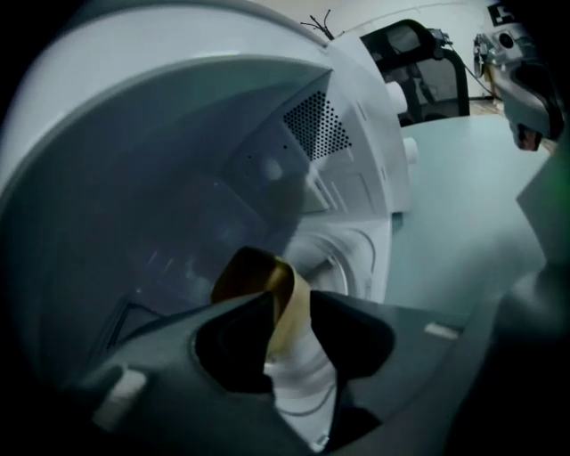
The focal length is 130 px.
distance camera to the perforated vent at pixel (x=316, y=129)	0.11 m.
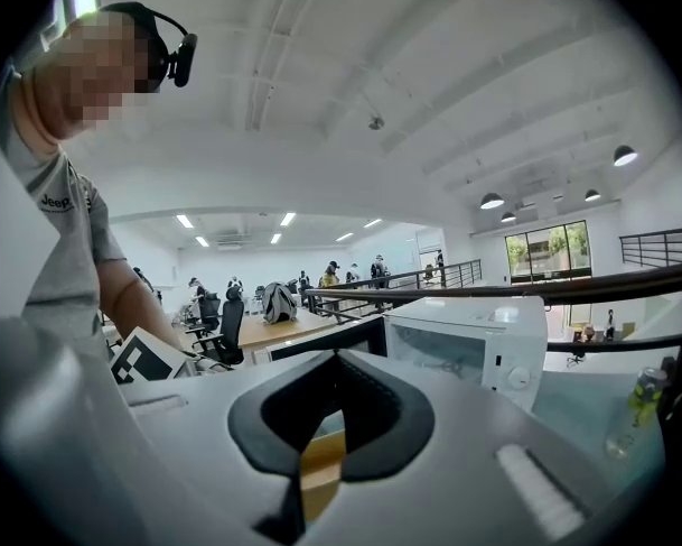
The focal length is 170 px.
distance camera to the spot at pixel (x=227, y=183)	1.83 m.
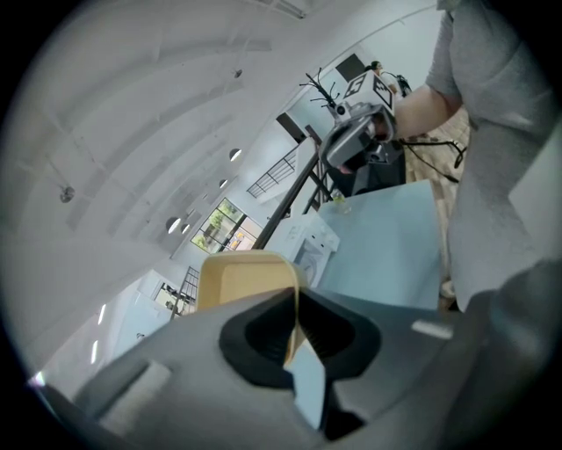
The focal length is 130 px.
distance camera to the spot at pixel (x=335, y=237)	0.69 m.
